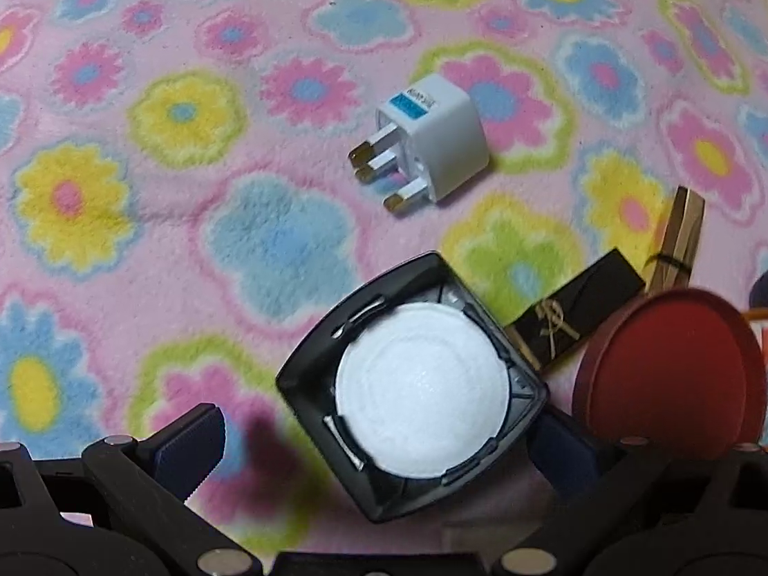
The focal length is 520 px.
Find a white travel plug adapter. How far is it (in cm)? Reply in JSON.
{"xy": [430, 137], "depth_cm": 17.2}
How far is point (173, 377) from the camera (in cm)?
16.8
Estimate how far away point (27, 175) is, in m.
0.180
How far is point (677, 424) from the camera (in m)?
0.144
